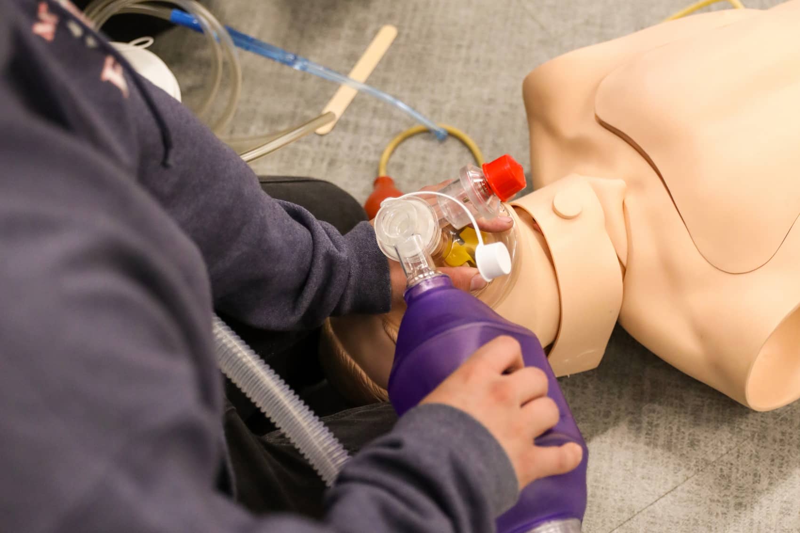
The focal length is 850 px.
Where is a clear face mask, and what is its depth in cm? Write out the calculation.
Position in the image: (434, 238)
Edges: (376, 218), (510, 263)
Span in pixels = sqrt((510 - 376)**2 + (263 - 218)**2) = 141 px
Actual span ~ 12.2 cm
Distance = focal length * actual span / span in pixels = 850 * 12.2 / 141 = 73.5 cm
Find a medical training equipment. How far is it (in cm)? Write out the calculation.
Position in the image: (449, 346)
Edges: (386, 202), (576, 531)
Span in pixels = sqrt((576 - 386)**2 + (531 - 202)**2) = 380 px
Actual span ~ 28.6 cm
Distance = focal length * actual span / span in pixels = 850 * 28.6 / 380 = 64.0 cm
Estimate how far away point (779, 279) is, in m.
0.735
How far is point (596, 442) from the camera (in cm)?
93.2
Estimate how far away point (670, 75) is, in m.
0.780
